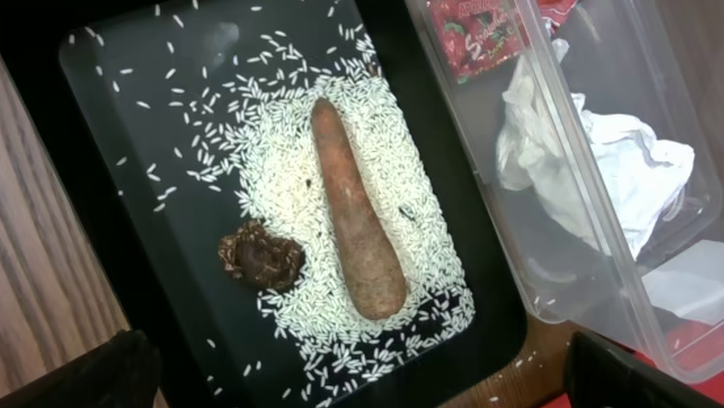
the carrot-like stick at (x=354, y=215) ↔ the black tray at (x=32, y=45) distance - 190 mm
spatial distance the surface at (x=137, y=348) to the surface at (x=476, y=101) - 237 mm
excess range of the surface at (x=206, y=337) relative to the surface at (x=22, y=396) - 175 mm
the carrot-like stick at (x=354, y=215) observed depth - 231 mm
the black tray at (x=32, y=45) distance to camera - 218 mm
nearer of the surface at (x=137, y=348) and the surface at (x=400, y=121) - the surface at (x=137, y=348)
